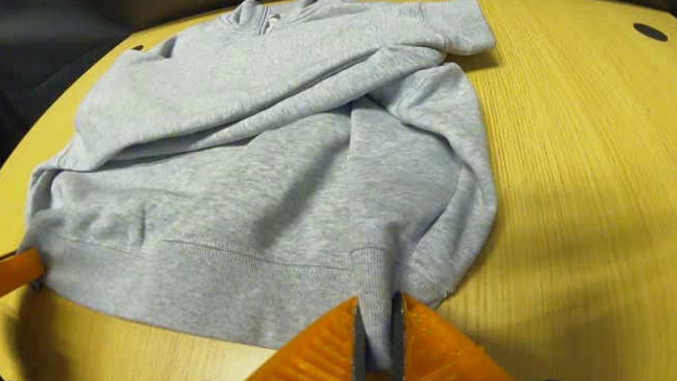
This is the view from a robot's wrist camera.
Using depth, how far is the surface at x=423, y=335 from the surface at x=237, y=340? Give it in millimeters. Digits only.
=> 92
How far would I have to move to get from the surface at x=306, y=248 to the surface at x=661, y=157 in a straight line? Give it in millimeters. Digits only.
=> 253
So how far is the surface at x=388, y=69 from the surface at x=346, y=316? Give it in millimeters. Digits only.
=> 164
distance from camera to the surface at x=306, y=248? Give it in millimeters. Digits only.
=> 172
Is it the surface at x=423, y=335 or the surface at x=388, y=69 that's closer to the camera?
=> surface at x=423, y=335
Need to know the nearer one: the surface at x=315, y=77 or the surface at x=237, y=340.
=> surface at x=237, y=340
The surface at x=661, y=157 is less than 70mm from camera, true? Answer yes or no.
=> No.
